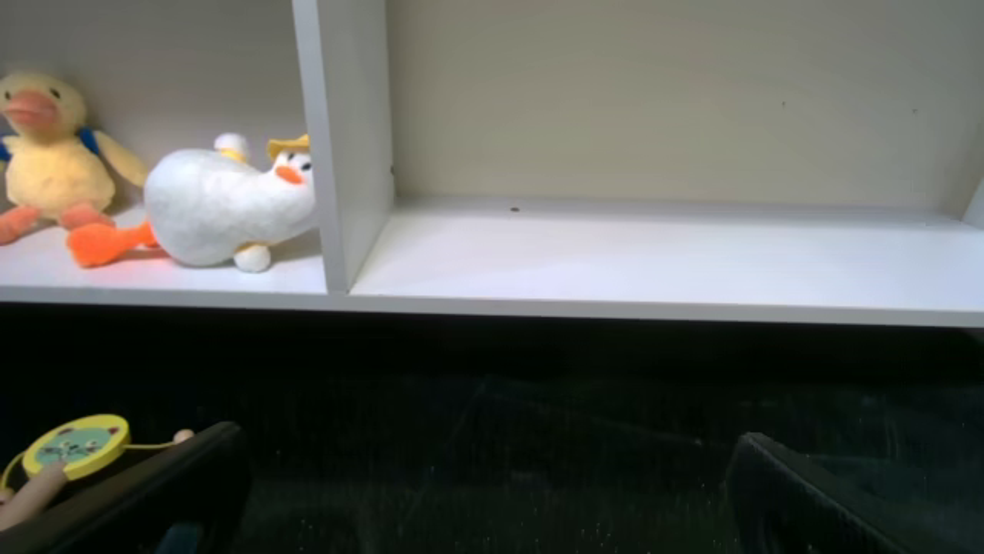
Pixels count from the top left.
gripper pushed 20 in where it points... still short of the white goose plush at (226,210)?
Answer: No
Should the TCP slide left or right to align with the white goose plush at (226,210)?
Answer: left
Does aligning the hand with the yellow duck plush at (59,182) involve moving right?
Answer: No
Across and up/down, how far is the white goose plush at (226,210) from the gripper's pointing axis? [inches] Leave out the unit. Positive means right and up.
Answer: -6.7, -1.4
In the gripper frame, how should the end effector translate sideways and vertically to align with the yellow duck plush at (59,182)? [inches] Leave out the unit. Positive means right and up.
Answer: -12.7, -1.4
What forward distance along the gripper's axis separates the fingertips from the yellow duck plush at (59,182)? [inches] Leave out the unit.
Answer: 11.1
